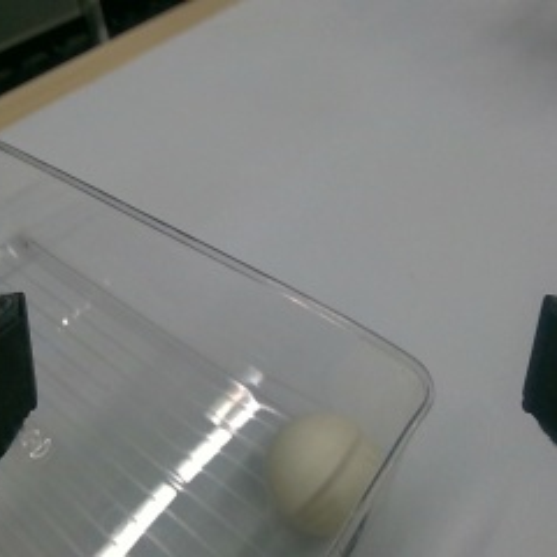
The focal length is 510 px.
**Question:** If the robot shifts sideways to the camera's left, does it go toward or away from the tray @ x=189, y=353?
**Answer:** Toward

**Question:** Suppose the tray @ x=189, y=353 gets flicked horizontally so it leaves the picture as soon as possible. Does it go right or left?
**Answer:** Left

